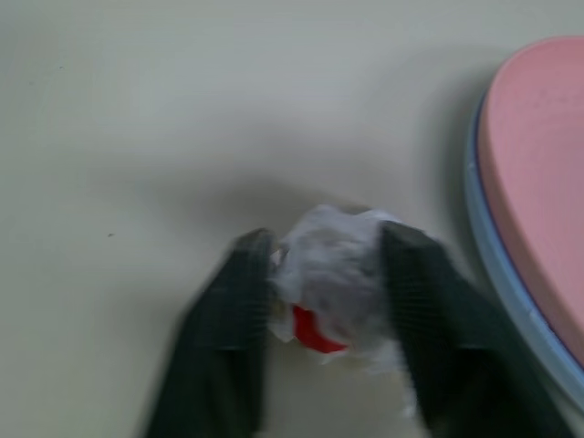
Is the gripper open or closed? The gripper is open, with a clear gap between its two fingers.
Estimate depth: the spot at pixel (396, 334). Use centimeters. 8.2 cm
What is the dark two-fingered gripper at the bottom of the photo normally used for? It is normally used for grasping and holding objects.
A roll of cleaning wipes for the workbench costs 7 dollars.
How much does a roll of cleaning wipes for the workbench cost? A roll of cleaning wipes costs 7 dollars.
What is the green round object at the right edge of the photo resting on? The round object at the right edge is not green but pink, and it sits on a blue one.
